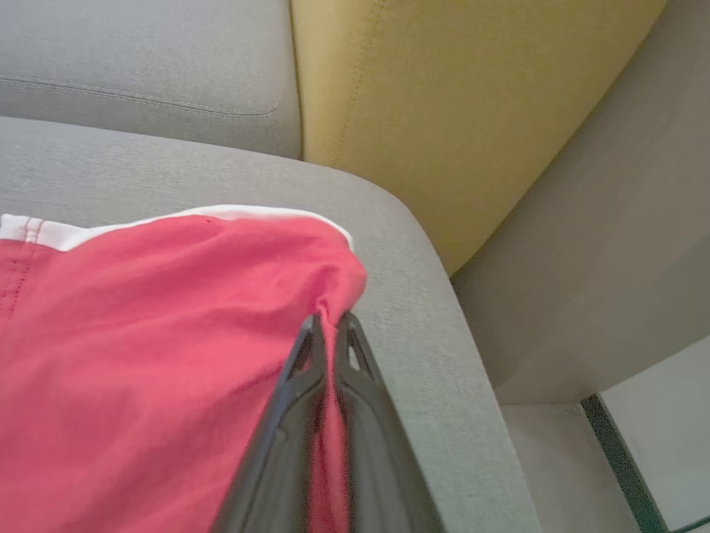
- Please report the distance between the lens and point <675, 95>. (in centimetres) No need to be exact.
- Depth: 40 centimetres.
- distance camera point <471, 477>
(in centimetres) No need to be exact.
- Estimated at 20 centimetres.
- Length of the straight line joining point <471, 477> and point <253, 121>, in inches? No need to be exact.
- Around 17 inches, point to point.
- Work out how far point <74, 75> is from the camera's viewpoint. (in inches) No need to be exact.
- The camera is 15 inches from point <74, 75>.
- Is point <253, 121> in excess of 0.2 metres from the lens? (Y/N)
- Y.
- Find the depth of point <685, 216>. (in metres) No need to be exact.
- That's 0.38 metres.
